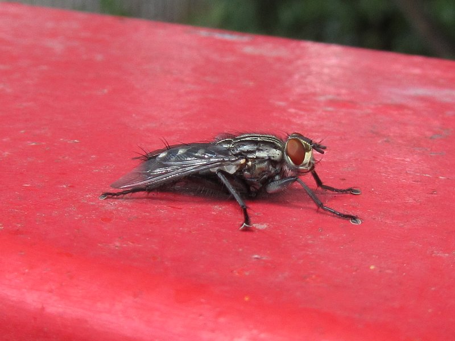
The actual distance between the fly at 231,169 and pixel 238,122 is close to 0.4 in.
The camera is separated from the fly at 231,169 by 2.2 in.
The distance separating pixel 183,267 and pixel 406,169 is roughly 0.8 in.
From the lens, pixel 183,267 is about 1.8 in away.
The estimated depth of pixel 406,169 from the camera is 2.3 in.
